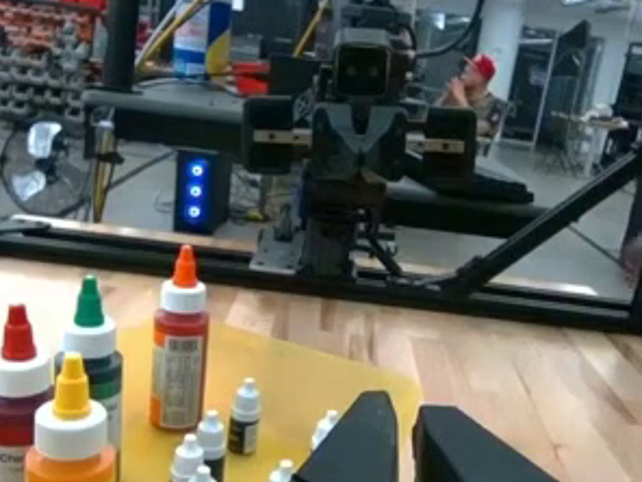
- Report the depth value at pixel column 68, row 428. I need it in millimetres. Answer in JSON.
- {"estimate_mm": 269}
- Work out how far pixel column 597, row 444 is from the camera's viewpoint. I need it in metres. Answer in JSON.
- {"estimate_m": 0.489}
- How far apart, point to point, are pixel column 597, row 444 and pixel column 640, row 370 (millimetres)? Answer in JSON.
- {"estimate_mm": 154}
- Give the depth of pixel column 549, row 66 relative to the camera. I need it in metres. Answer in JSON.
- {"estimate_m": 3.898}
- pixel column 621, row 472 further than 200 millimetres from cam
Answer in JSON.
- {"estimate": true}
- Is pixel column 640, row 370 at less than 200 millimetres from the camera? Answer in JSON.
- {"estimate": false}
